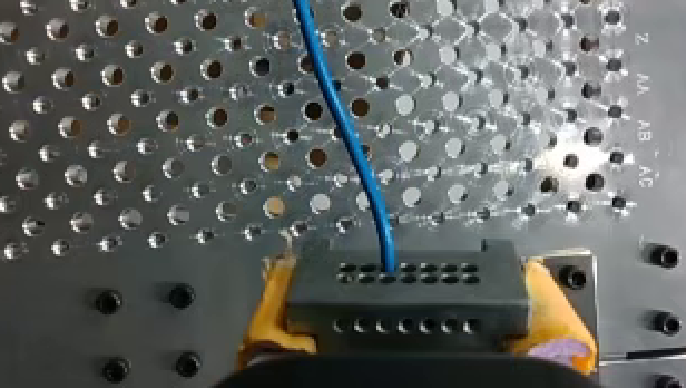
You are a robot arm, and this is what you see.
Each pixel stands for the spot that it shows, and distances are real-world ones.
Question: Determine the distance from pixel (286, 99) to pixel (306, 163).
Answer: 2.8 cm

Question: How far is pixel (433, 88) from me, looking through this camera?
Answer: 28.3 cm

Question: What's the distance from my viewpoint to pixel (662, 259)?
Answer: 28.5 cm

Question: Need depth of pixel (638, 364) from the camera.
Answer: 29.5 cm

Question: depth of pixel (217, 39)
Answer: 28.3 cm

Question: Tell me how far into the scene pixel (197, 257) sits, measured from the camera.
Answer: 29.4 cm

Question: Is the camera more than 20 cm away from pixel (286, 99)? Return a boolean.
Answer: true

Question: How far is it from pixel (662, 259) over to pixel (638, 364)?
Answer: 5.0 cm

